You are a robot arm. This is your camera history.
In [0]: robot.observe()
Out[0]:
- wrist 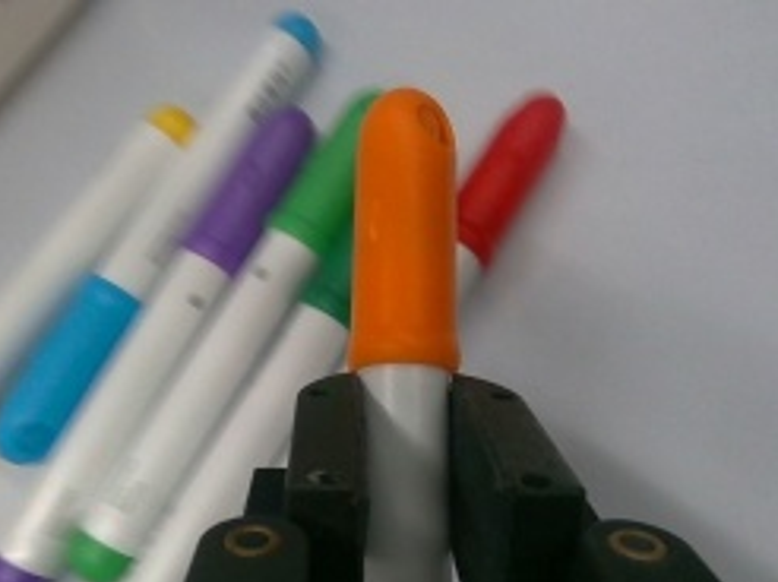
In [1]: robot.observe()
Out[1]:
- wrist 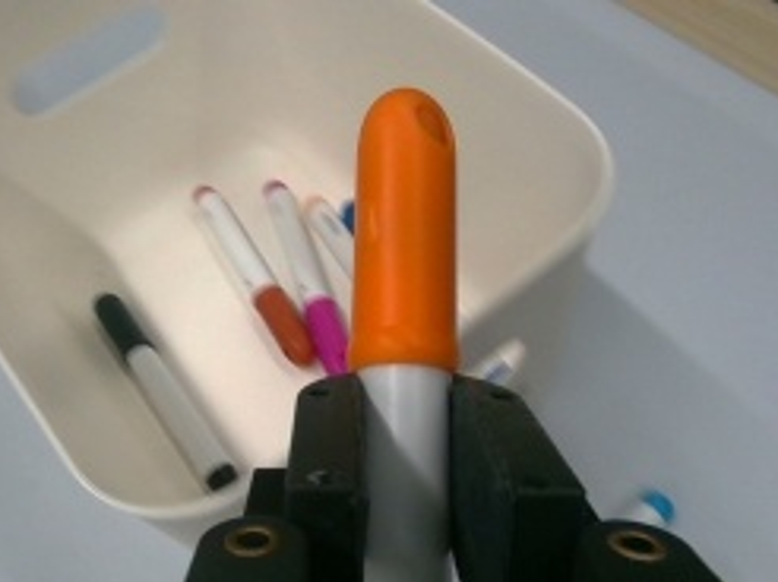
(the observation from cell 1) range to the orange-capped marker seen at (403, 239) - 0.11 m
